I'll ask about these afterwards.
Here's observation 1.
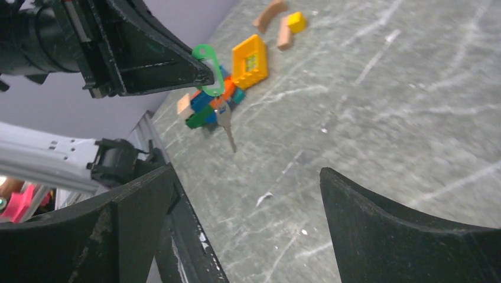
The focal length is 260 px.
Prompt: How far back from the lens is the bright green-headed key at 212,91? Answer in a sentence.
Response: The camera is 24.4 centimeters from the bright green-headed key at 212,91.

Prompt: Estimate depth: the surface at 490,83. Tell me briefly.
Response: 26.4 centimeters or so.

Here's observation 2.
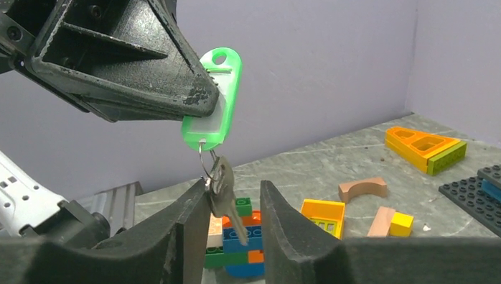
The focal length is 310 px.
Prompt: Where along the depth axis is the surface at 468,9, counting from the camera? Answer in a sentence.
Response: The surface at 468,9 sits about 60.3 centimeters away.

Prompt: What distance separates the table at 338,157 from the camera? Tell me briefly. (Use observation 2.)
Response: Close to 66.8 centimeters.

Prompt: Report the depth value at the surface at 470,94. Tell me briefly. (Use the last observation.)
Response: Approximately 64.2 centimeters.

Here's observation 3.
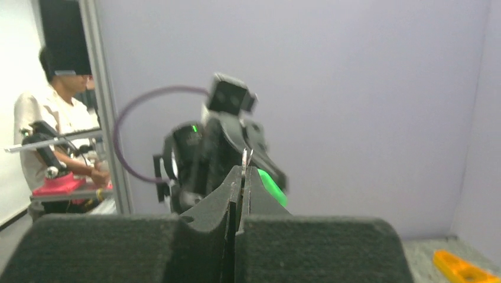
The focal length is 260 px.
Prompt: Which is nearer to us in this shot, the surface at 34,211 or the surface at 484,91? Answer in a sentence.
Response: The surface at 484,91 is nearer.

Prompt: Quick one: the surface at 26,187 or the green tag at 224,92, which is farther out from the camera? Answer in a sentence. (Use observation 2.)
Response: The surface at 26,187, it's more distant.

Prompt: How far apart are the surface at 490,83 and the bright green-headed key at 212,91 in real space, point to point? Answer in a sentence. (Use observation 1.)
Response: They're about 28.6 centimeters apart.

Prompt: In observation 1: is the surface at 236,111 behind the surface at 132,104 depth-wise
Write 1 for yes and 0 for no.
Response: 0

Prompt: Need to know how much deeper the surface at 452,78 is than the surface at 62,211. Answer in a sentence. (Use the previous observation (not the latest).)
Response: Depth difference is 31.4 centimeters.

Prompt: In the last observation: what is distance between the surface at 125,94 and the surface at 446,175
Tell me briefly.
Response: approx 96.7 centimeters

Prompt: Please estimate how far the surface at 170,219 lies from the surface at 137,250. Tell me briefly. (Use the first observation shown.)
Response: 43.1 centimeters or so.

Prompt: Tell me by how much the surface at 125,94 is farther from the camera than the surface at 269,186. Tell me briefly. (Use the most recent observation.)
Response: Estimated 49.5 centimeters.

